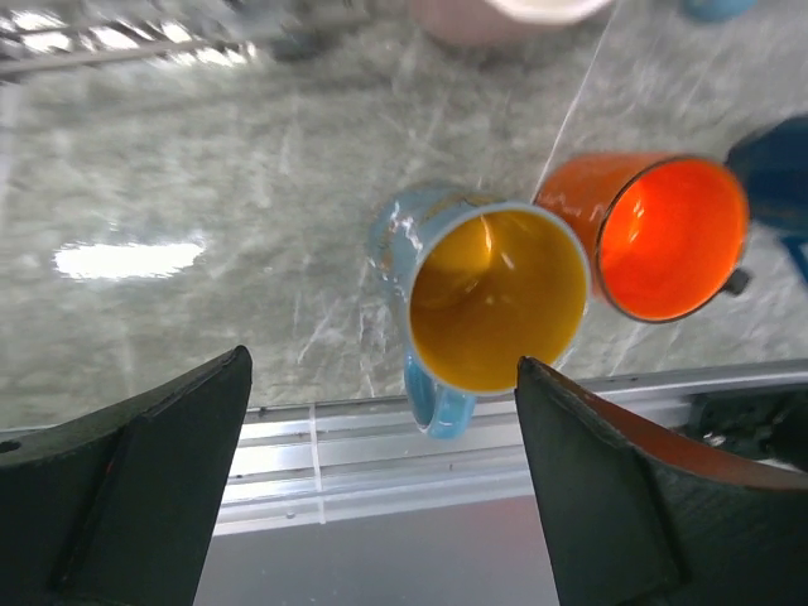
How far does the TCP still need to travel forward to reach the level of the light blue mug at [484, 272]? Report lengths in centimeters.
13.7

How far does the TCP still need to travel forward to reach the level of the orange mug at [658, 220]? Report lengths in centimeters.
15.3

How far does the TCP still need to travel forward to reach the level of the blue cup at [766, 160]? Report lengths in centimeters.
18.3

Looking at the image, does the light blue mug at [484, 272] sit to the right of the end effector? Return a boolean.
True

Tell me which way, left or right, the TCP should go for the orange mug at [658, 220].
right

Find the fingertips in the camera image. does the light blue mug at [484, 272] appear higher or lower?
Higher

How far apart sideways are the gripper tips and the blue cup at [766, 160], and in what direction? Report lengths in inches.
right 9.0

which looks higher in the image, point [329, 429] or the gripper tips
The gripper tips

